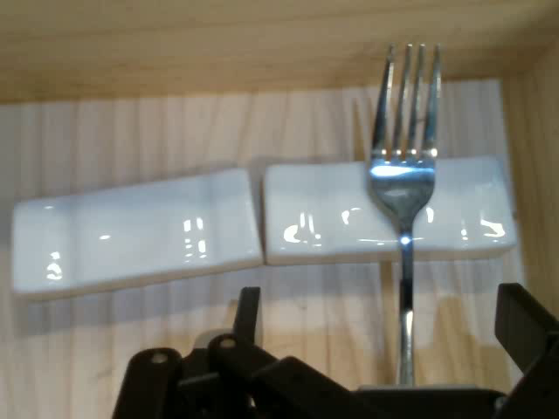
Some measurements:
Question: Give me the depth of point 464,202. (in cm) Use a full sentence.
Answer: The camera is separated from point 464,202 by 24.3 cm.

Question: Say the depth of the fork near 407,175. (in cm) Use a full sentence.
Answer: The fork near 407,175 has a depth from the camera of 23.5 cm.

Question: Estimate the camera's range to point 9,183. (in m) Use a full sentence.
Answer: The estimated depth of point 9,183 from the camera is 0.265 m.

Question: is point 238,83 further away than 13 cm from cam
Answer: yep

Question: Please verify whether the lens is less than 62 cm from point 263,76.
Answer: yep

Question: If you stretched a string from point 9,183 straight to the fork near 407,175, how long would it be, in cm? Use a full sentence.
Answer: The fork near 407,175 lies at a distance from point 9,183 of about 19.3 cm.

